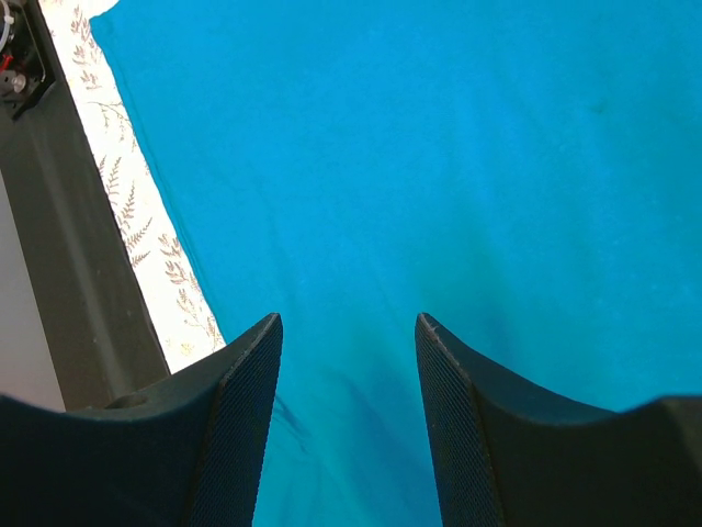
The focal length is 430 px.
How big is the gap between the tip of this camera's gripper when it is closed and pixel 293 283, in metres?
0.13

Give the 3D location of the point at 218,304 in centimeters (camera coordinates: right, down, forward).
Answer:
(-9.3, 2.5, 30.3)

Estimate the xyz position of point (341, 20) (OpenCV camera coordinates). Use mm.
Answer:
(-7, -166, 286)

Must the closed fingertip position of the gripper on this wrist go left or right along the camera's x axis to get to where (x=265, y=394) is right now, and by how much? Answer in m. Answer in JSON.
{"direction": "left", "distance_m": 0.023}

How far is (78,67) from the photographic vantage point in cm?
41.0

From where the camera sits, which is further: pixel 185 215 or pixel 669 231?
pixel 185 215

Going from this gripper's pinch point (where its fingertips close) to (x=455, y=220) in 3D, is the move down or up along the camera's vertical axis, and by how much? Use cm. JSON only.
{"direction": "up", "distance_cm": 4.6}

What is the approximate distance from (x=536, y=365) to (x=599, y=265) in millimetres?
57

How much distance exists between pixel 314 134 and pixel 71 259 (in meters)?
0.26

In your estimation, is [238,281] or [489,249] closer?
[489,249]

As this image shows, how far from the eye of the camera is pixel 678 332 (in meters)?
0.19

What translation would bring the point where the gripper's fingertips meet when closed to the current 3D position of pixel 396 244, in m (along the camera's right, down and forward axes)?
(0.028, -0.033, 0.102)

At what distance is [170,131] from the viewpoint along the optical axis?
0.34 metres

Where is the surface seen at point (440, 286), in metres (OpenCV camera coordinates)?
(0.049, 0.010, 0.238)

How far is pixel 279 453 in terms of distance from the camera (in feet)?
0.88

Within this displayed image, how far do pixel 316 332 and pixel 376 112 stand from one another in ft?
0.46

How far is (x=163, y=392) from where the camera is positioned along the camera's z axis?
0.265ft

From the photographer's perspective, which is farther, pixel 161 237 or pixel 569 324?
pixel 161 237

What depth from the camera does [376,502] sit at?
0.24m

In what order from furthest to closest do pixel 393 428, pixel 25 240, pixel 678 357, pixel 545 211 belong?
pixel 25 240, pixel 393 428, pixel 545 211, pixel 678 357

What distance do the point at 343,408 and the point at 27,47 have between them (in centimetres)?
49.1

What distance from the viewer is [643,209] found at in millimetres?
200

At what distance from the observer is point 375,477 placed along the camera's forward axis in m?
0.24

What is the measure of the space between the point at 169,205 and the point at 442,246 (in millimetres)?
218

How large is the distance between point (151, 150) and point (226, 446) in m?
0.33

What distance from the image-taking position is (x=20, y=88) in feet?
1.44

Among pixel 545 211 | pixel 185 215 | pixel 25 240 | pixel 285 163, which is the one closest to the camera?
pixel 545 211
